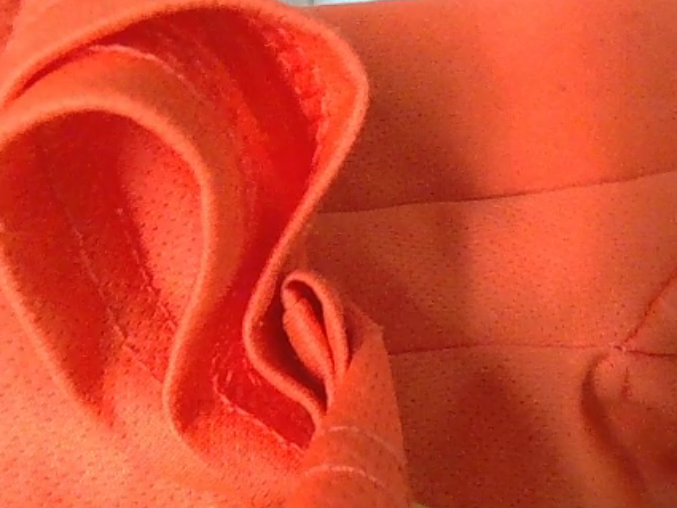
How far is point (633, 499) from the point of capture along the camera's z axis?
11.0 cm

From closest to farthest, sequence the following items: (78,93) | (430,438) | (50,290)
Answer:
(78,93), (50,290), (430,438)

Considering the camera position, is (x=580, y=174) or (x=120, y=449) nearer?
(x=120, y=449)

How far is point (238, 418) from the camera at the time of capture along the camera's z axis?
0.302 ft

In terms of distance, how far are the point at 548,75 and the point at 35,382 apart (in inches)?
4.21

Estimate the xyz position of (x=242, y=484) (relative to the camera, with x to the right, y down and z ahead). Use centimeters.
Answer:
(-1.4, 3.4, 9.1)

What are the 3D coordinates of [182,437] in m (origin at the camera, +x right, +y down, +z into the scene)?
(-0.022, 0.026, 0.088)

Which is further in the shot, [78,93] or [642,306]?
[642,306]

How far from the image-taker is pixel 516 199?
4.68 inches

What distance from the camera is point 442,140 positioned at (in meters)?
0.119

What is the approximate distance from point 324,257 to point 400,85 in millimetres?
36

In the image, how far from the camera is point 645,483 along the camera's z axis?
0.367ft

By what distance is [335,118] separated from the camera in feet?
0.254

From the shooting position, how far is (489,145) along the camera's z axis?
0.396 ft

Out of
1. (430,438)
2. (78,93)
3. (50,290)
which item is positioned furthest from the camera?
(430,438)

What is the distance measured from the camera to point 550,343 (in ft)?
0.368

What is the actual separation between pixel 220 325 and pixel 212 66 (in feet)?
0.113

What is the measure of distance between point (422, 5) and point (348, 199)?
4.1 cm

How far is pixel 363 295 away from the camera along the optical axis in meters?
0.111

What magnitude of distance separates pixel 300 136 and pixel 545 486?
75 mm

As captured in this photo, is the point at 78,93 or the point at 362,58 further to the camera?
the point at 362,58

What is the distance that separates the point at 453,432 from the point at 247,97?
0.067m

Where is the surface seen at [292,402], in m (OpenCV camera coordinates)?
(-0.007, 0.023, 0.093)
